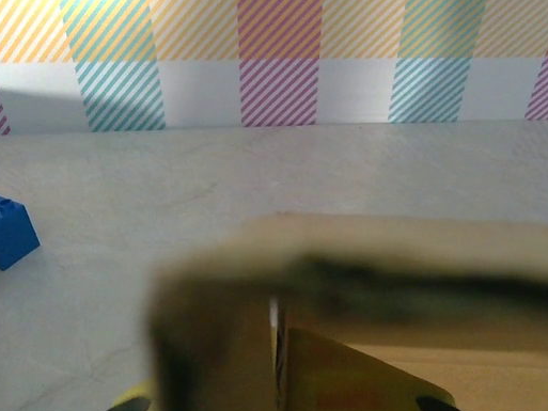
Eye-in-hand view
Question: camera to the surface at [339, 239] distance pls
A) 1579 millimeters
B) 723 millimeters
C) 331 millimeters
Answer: C) 331 millimeters

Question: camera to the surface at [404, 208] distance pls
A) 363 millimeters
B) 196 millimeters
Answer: A) 363 millimeters

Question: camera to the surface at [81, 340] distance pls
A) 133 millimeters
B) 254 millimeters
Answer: B) 254 millimeters

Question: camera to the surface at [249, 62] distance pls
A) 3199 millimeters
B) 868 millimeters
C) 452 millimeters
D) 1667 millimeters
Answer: C) 452 millimeters

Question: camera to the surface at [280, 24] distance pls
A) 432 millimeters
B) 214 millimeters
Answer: A) 432 millimeters

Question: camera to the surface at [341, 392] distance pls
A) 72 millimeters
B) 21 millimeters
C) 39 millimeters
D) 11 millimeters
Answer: A) 72 millimeters

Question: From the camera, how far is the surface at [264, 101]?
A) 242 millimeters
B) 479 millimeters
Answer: B) 479 millimeters

